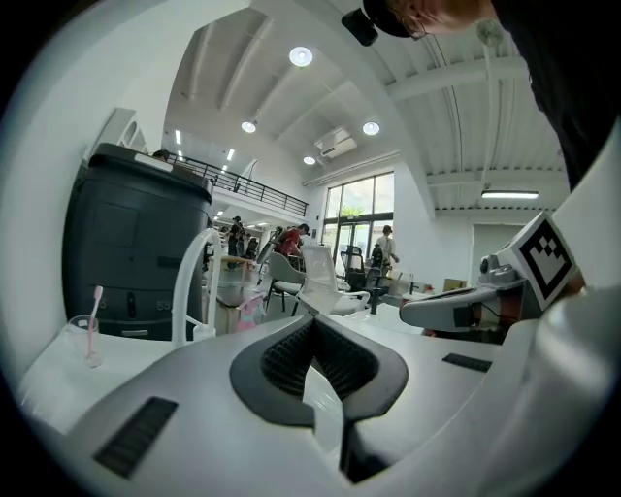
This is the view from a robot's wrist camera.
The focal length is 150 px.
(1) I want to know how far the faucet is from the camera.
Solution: About 0.14 m
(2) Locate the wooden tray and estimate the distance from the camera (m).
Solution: I can't find the wooden tray in this picture.
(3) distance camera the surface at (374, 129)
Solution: About 3.68 m
